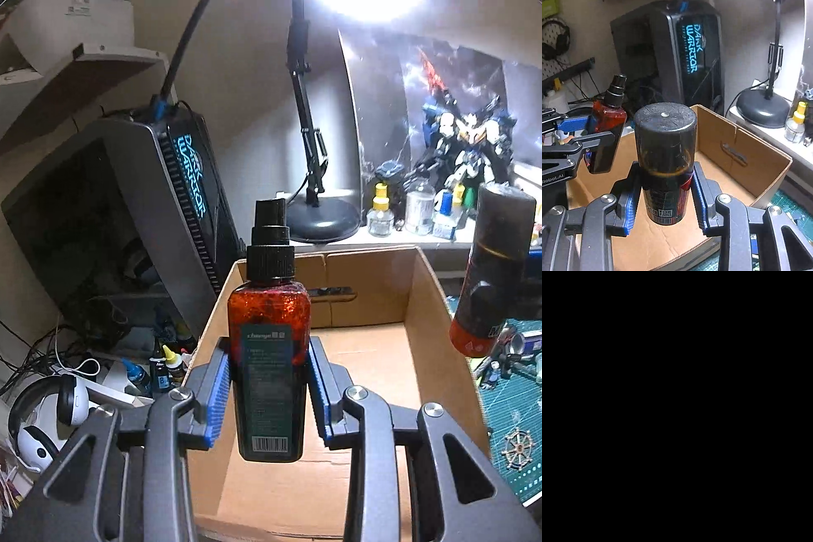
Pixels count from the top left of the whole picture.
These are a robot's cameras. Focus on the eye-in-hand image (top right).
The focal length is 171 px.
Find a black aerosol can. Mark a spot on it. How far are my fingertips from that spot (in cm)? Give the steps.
Where the fingertips would meet: at (666, 170), depth ≈ 12.9 cm
Black aerosol can: at (665, 155), depth ≈ 8.0 cm
Forward = object depth − fingertip depth = 8.0 − 12.9 = -4.9 cm
Right of the fingertips ≈ -0.1 cm
Down from the fingertips ≈ -2.1 cm
Straight-line distance = √(forward² + right² + down²) = √((-4.9)² + (-0.1)² + (-2.1)²) = 5.3 cm
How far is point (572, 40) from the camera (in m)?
0.689
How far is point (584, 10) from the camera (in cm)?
64.1
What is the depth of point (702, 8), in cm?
36.9
